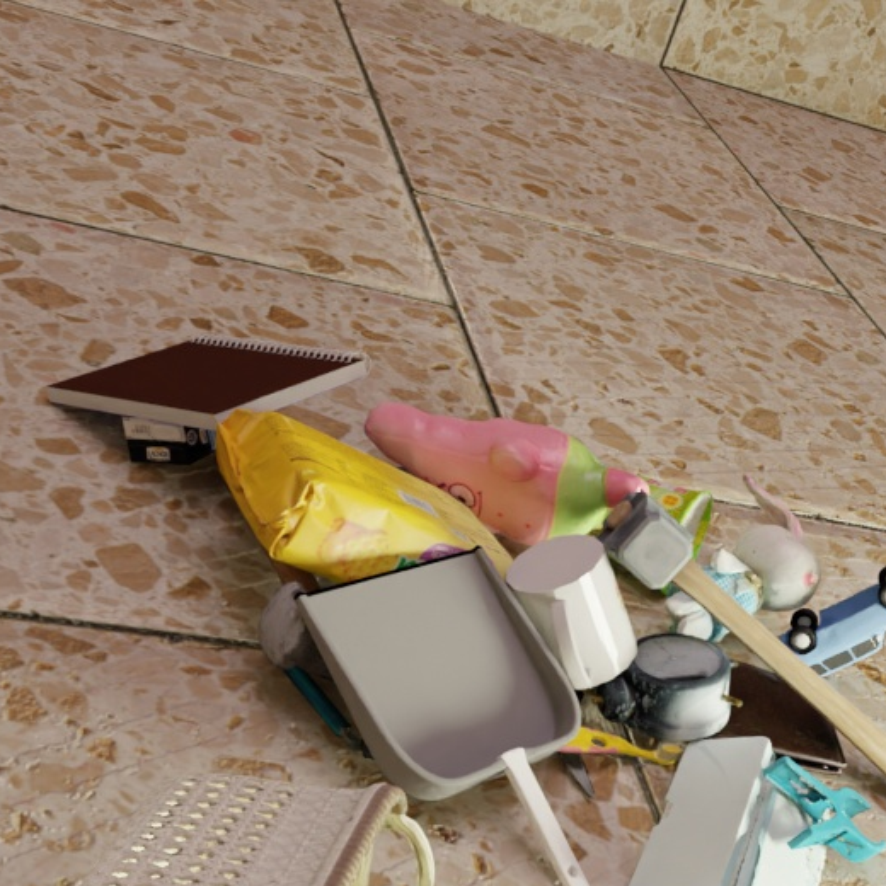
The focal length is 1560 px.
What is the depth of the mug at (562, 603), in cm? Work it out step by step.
Edges: (538, 543), (620, 674)
Actual span ≈ 11.4 cm
Apparent span = sqrt((620 - 538)^2 + (674 - 543)^2) = 155 px
Distance = focal length * actual span / apparent span = 1560 * 11.4 / 155 = 114.7 cm
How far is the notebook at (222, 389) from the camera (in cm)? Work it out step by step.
Edges: (49, 385), (347, 383)
Actual span ≈ 24.5 cm
Apparent span = sqrt((347 - 49)^2 + (385 - 383)^2) = 298 px
Distance = focal length * actual span / apparent span = 1560 * 24.5 / 298 = 128.3 cm
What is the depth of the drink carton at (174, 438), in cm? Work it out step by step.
Edges: (124, 439), (215, 447)
Actual span ≈ 7.5 cm
Apparent span = sqrt((215 - 124)^2 + (447 - 439)^2) = 91 px
Distance = focal length * actual span / apparent span = 1560 * 7.5 / 91 = 128.6 cm
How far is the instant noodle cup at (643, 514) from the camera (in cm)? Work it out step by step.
Edges: (596, 481), (712, 511)
Actual span ≈ 10.5 cm
Apparent span = sqrt((712 - 596)^2 + (511 - 481)^2) = 120 px
Distance = focal length * actual span / apparent span = 1560 * 10.5 / 120 = 136.5 cm
